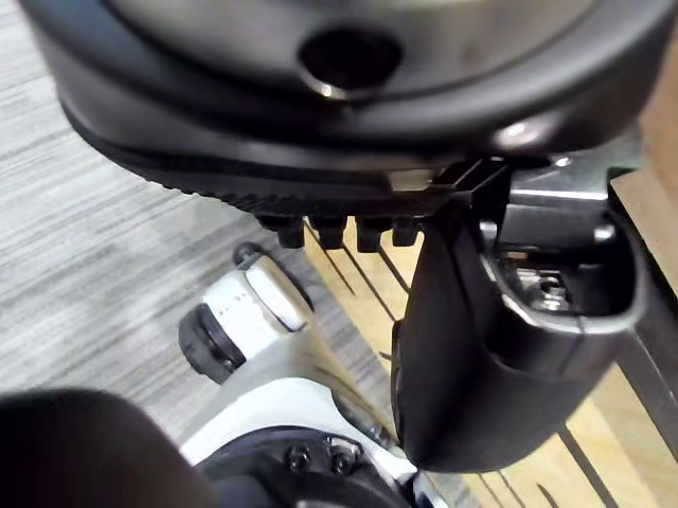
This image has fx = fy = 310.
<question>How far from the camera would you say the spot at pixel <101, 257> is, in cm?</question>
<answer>61.2 centimeters from the camera.</answer>
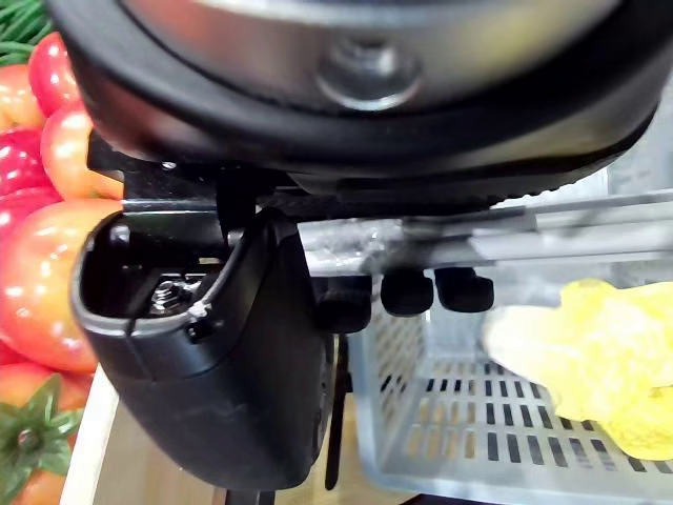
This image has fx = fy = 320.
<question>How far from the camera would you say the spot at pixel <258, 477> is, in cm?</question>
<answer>7.3 centimeters from the camera.</answer>
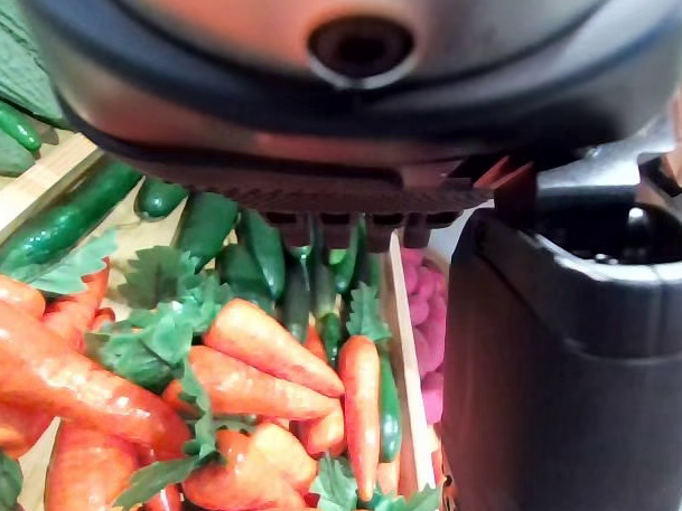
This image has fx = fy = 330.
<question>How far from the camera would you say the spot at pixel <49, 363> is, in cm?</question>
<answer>17.4 centimeters from the camera.</answer>
